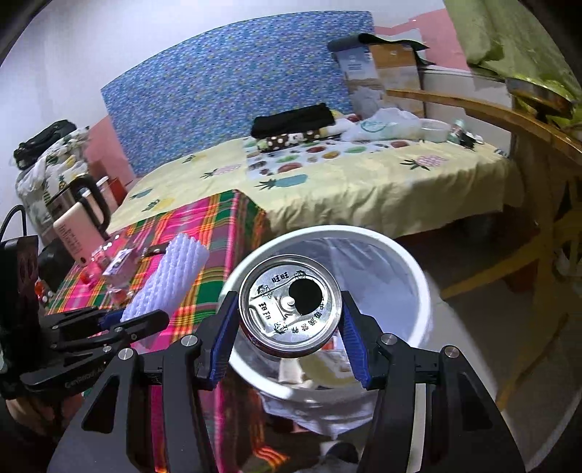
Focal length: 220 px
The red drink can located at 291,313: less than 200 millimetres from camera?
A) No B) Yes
B)
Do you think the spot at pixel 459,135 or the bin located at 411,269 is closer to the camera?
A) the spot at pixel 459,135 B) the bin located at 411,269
B)
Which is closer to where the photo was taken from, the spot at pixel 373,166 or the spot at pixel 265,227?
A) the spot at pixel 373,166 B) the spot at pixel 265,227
B)
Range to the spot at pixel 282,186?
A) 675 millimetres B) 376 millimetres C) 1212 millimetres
A)
